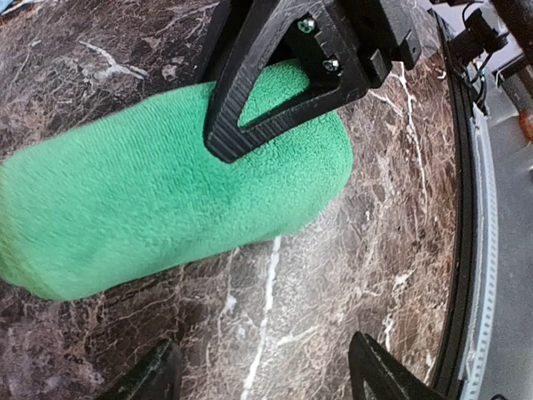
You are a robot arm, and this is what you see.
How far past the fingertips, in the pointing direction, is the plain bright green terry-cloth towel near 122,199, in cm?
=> 1.5
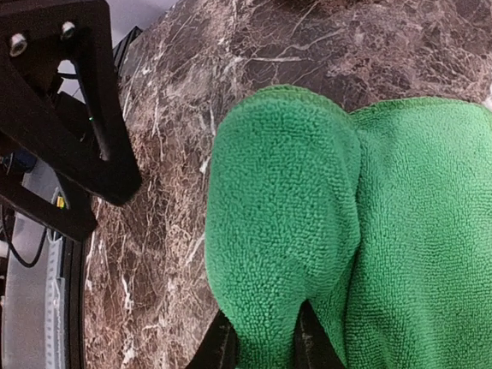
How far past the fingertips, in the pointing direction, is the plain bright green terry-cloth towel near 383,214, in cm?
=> 2.2
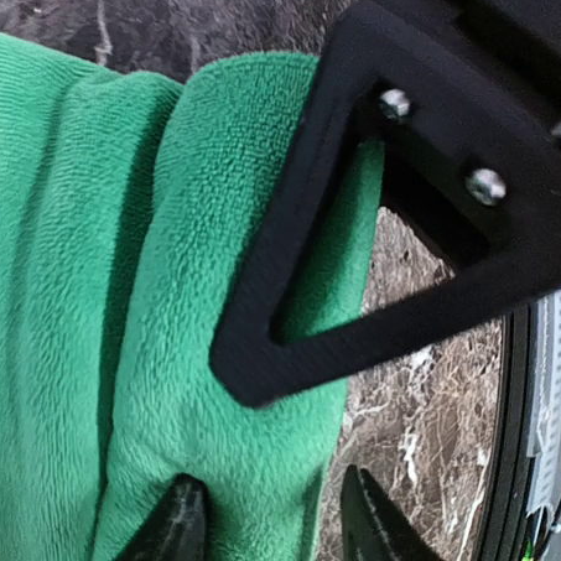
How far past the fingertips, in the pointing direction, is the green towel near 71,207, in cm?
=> 2.9
